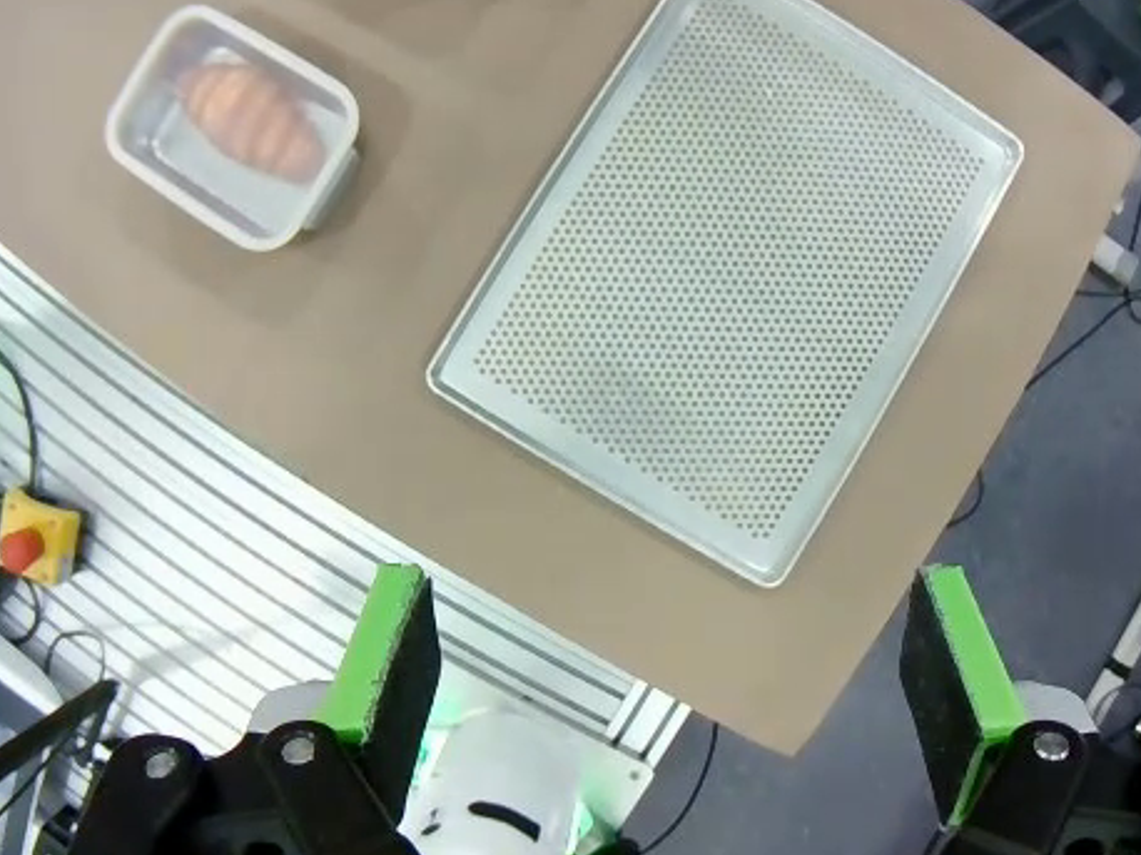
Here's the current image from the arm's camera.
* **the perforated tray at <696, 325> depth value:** 66 cm.
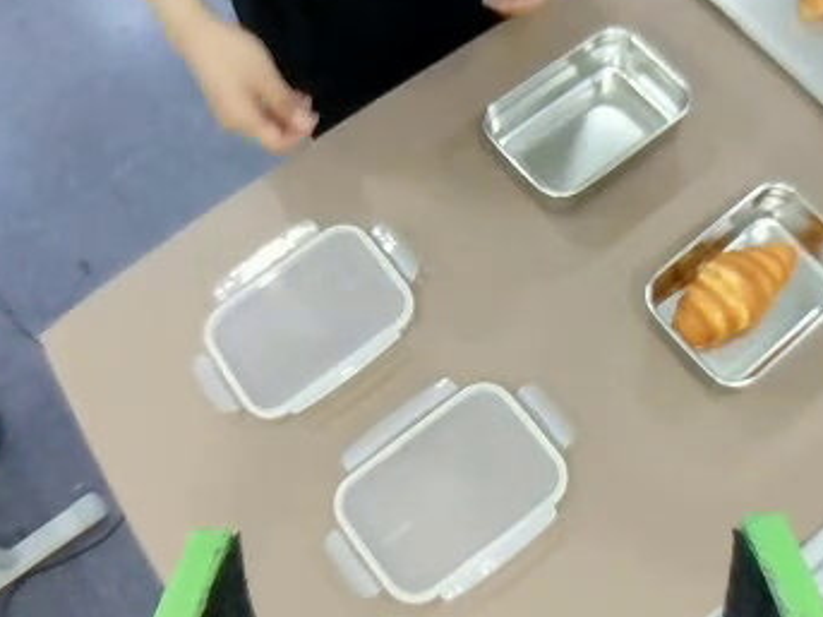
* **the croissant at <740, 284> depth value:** 74 cm.
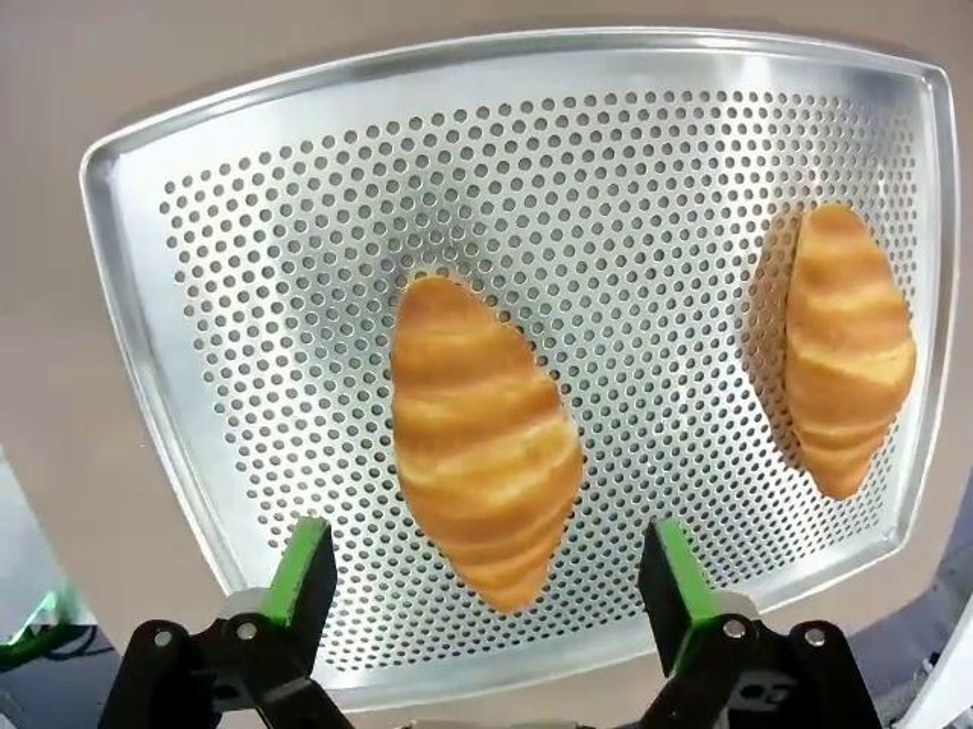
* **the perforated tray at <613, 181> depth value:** 19 cm.
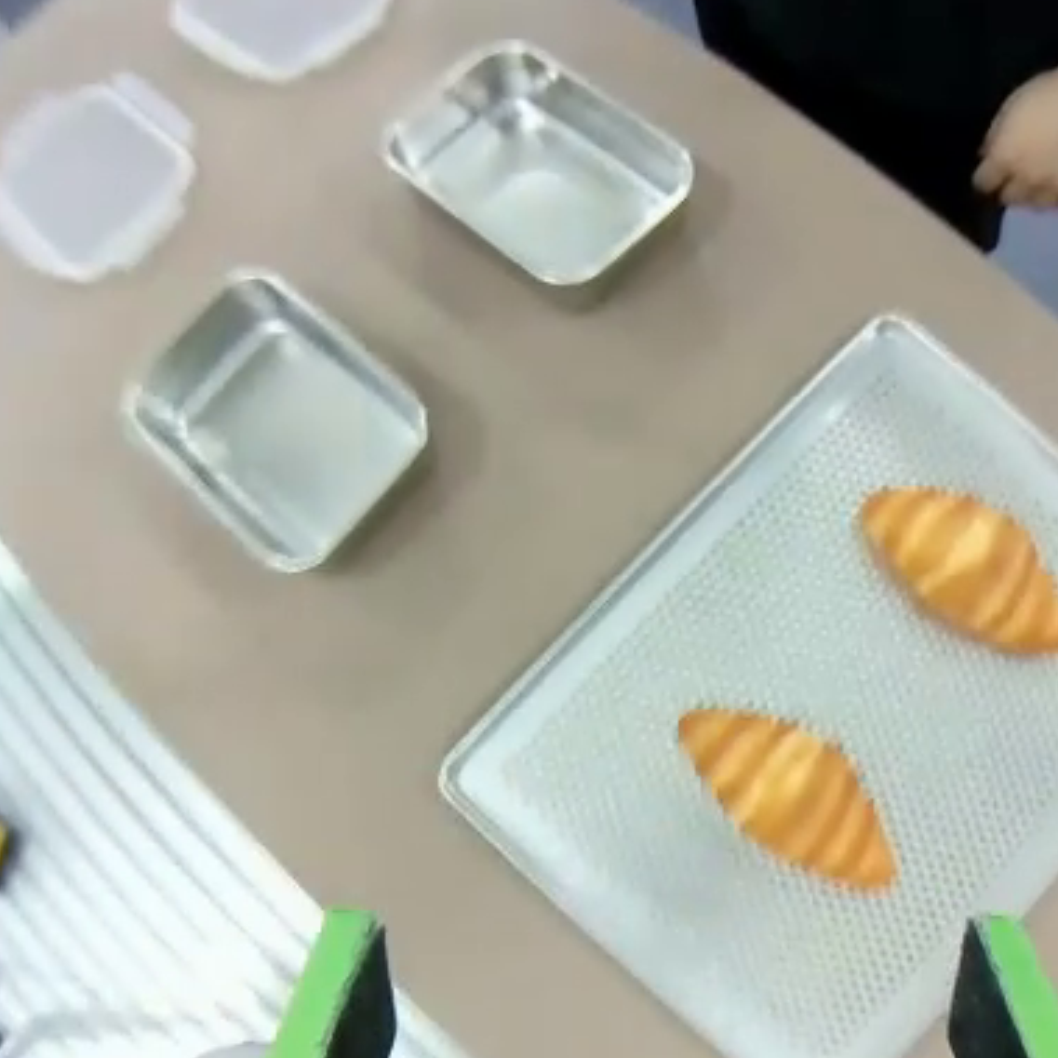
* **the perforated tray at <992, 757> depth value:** 57 cm.
